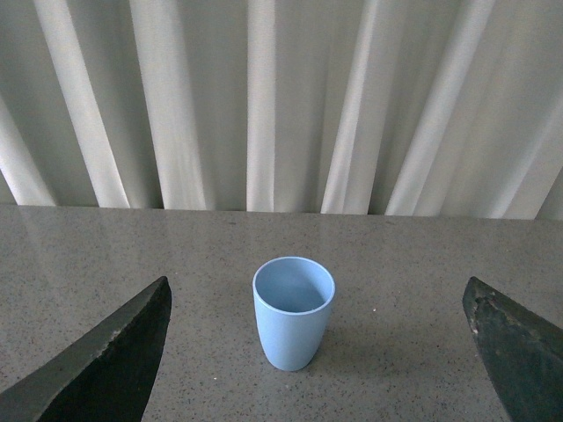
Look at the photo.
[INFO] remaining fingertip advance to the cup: 217 millimeters
